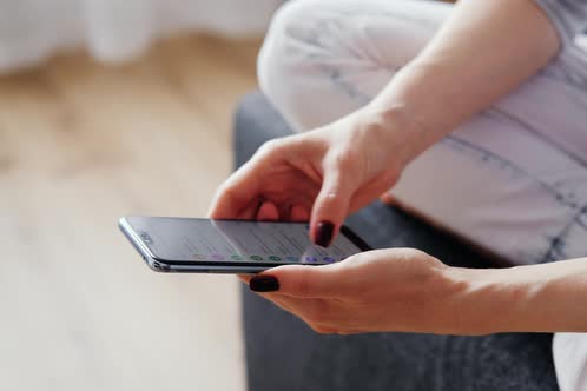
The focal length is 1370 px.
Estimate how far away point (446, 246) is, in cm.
94.7
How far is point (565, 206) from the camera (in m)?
0.908
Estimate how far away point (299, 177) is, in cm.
91.4
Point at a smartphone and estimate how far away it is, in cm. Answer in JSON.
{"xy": [230, 244], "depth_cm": 82.7}
